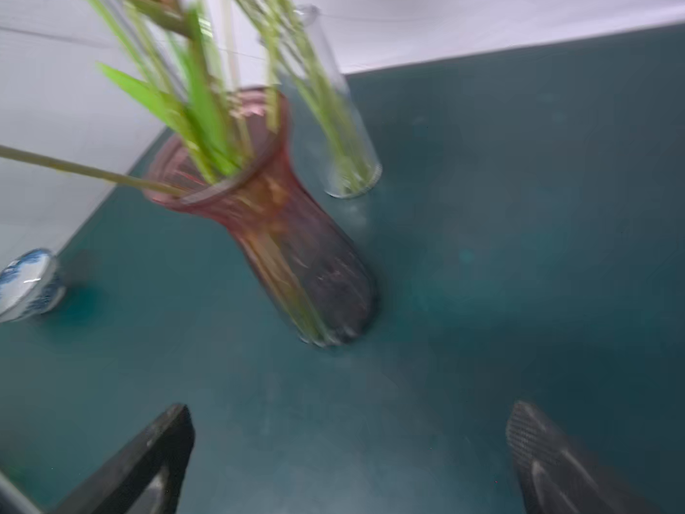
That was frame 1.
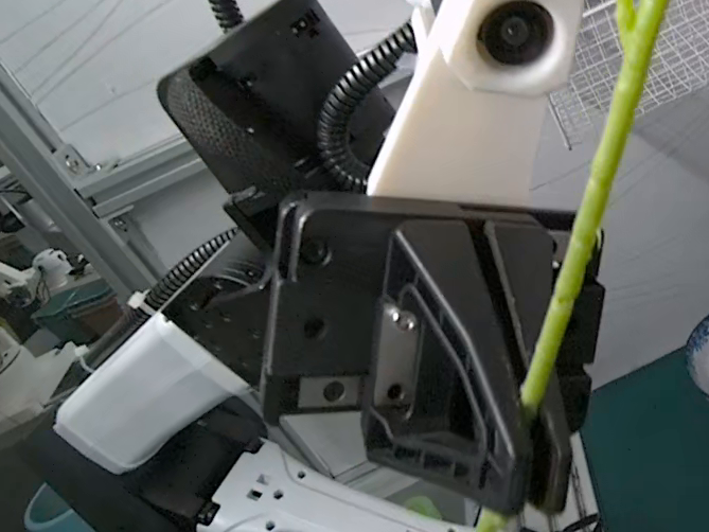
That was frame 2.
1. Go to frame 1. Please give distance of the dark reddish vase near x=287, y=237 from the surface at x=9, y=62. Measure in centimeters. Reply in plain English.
73.6 cm or so.
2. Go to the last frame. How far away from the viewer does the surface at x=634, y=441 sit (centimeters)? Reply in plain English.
Roughly 68.9 cm from the viewpoint.
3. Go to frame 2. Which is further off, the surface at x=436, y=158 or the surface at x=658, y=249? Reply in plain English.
Looks like the surface at x=658, y=249.
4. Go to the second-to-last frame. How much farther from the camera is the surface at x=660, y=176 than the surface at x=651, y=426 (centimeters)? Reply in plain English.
Just about 9.0 cm.
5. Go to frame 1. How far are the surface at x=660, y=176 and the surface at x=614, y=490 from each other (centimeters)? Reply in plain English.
That's roughly 38.3 cm.
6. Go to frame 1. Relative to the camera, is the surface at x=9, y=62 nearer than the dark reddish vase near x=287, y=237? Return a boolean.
false
